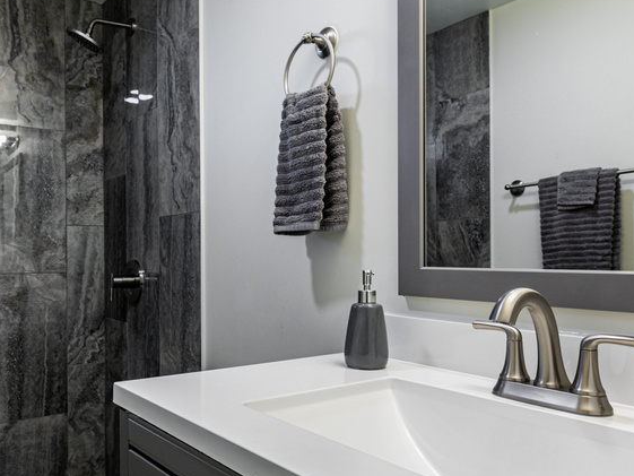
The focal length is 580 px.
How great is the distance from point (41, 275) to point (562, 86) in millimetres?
2101

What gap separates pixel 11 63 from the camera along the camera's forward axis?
2314 mm

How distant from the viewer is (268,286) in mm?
1538

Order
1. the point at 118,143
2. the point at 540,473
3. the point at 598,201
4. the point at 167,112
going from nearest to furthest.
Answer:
the point at 540,473 < the point at 598,201 < the point at 167,112 < the point at 118,143

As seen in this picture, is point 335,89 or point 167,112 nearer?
point 335,89

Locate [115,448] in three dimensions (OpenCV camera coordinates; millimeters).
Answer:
(-863, 902, 2320)

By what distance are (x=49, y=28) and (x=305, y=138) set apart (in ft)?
5.82

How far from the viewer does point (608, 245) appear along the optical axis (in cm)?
90

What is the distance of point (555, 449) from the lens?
0.76 meters

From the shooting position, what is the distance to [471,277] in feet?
3.48

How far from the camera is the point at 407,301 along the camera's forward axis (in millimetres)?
1178

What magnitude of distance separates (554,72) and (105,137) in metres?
2.04

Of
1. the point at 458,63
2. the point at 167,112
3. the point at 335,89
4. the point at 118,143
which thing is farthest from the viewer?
the point at 118,143

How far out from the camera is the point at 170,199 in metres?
1.99

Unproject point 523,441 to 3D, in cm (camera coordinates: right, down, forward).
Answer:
(27, 27, 80)

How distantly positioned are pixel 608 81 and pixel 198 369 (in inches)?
51.6

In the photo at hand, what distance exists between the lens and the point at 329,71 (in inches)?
52.6

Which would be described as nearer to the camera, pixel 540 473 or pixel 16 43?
pixel 540 473

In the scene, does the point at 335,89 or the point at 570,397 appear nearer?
the point at 570,397

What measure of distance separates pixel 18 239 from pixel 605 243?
2158 millimetres

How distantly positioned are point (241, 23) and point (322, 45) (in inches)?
16.7

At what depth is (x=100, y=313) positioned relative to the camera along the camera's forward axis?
252cm

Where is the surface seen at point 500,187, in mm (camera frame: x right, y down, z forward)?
(303, -82, 1055)
